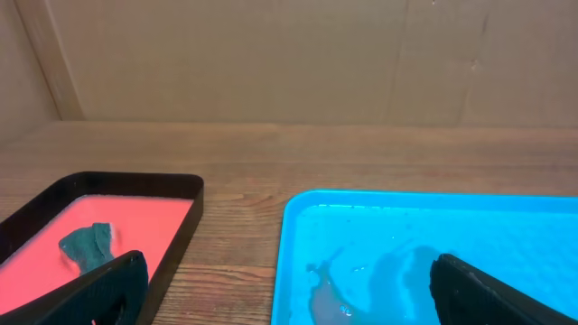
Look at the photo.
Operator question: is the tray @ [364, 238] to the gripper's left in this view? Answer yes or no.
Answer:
no
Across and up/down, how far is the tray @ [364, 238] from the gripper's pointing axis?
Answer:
Aligning the claw with the tray @ [364, 238] in the end effector's frame takes 8.3cm to the right and 14.6cm down.
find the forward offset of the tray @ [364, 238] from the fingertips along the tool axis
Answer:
Moving straight along its axis, the tool tip reaches the level of the tray @ [364, 238] after 18.5cm.
